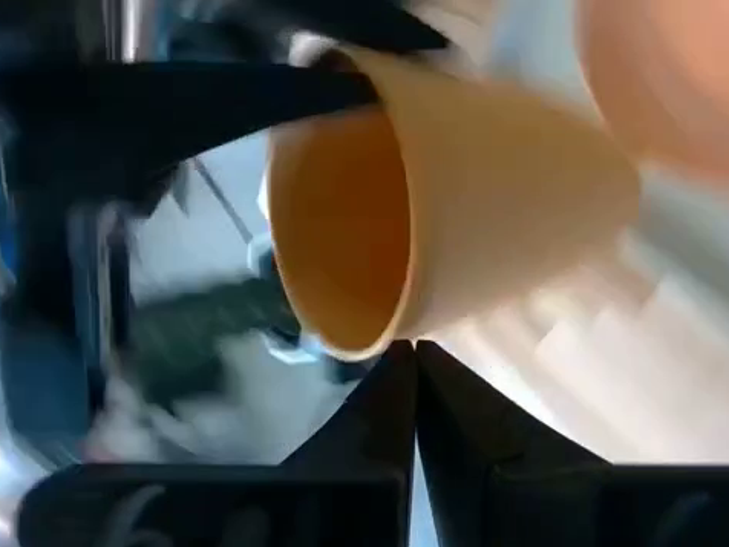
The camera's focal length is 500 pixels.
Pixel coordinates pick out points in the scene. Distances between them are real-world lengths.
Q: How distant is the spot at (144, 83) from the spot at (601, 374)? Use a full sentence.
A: A string stretched from the spot at (601, 374) to the spot at (144, 83) would measure 15.8 inches.
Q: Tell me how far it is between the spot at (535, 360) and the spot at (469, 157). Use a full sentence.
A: The direct distance between the spot at (535, 360) and the spot at (469, 157) works out to 15.3 inches.
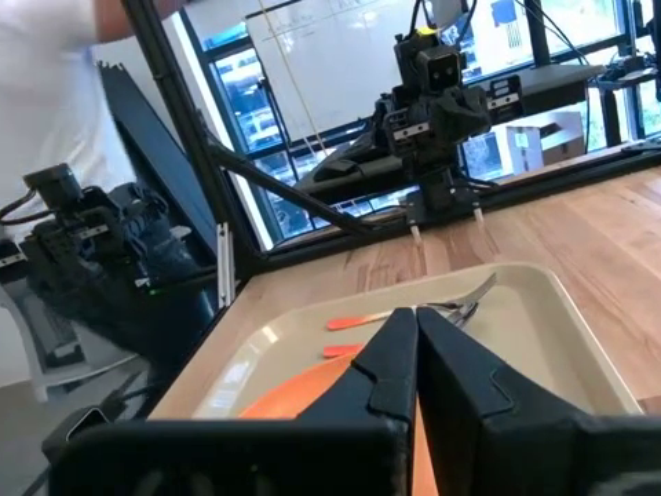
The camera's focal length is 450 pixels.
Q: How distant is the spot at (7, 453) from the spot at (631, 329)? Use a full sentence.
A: A string stretched from the spot at (631, 329) to the spot at (7, 453) would measure 113.8 inches.
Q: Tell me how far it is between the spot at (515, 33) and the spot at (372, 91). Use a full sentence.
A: The direct distance between the spot at (515, 33) and the spot at (372, 91) works out to 48.3 inches.
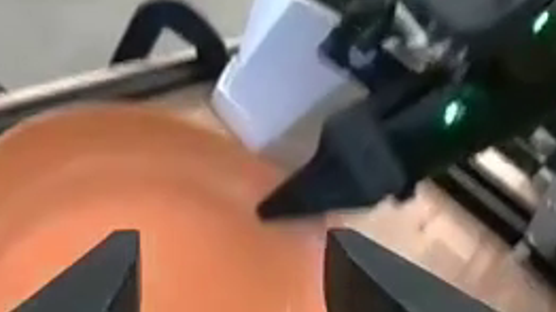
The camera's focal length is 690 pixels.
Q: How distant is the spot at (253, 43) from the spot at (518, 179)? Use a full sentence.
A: A string stretched from the spot at (518, 179) to the spot at (253, 43) would measure 15.0 inches.
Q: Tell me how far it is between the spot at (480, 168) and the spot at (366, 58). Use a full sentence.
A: The direct distance between the spot at (480, 168) and the spot at (366, 58) works out to 14.6 inches.
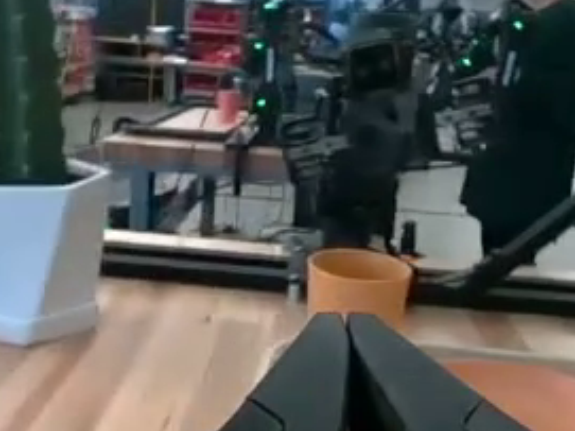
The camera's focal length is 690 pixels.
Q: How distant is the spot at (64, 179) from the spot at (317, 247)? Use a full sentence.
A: A string stretched from the spot at (317, 247) to the spot at (64, 179) would measure 12.1 inches.
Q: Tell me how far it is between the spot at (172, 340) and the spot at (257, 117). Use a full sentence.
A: The direct distance between the spot at (172, 340) and the spot at (257, 117) works out to 53.2 inches.
